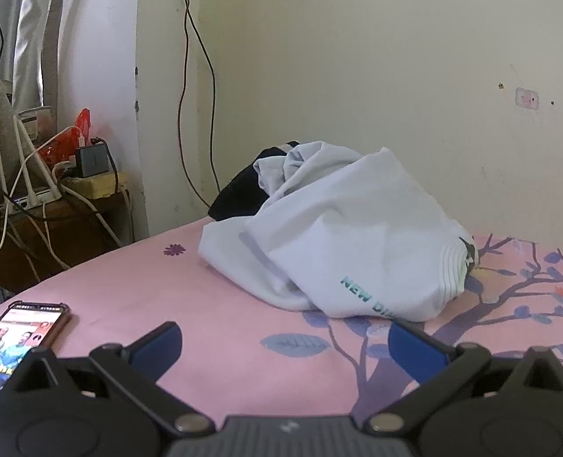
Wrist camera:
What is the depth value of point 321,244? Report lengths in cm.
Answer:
Maybe 26.9cm.
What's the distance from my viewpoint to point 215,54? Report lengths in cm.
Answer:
Maybe 56.7cm.
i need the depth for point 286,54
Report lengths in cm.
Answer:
I'd estimate 49.7cm.
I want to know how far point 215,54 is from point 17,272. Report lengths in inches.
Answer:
They're about 20.8in apart.
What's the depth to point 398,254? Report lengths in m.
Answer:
Roughly 0.255m from the viewpoint.
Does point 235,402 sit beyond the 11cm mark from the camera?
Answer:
Yes
